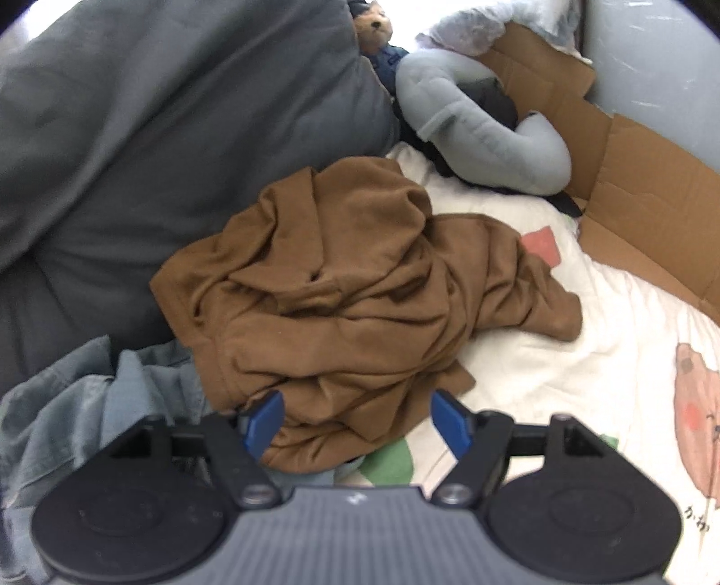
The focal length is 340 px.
pixel 106,321 vs pixel 193,434, which is further away
=> pixel 106,321
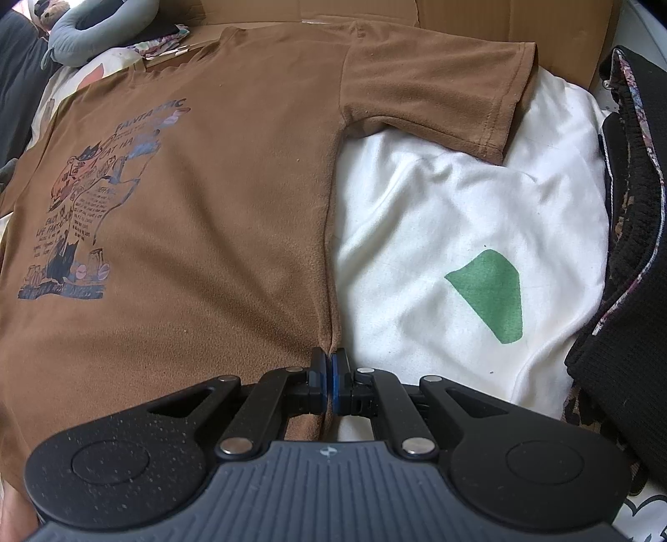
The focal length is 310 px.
pixel 325,184 vs pixel 346,91, which is further away
=> pixel 346,91
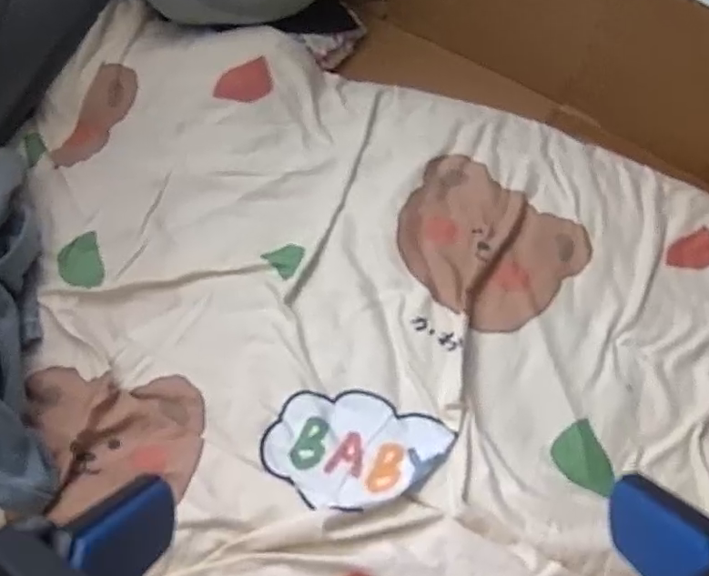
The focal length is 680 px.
pixel 52,146 vs pixel 206,525, which is further away
=> pixel 52,146
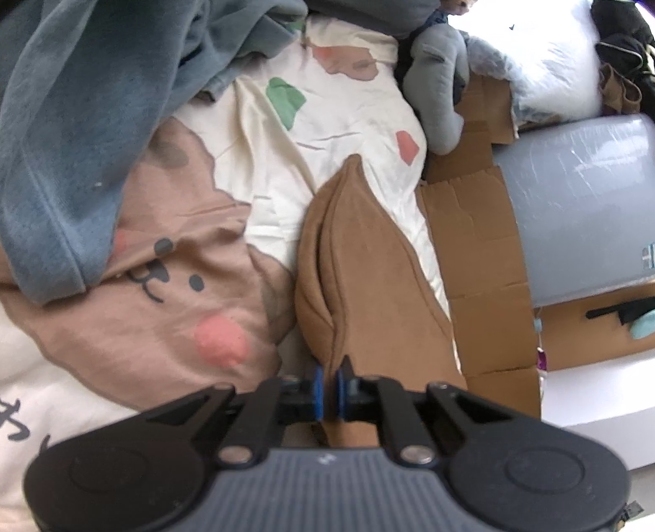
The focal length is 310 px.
pixel 336,19 vs pixel 190,408, which is further away
=> pixel 336,19
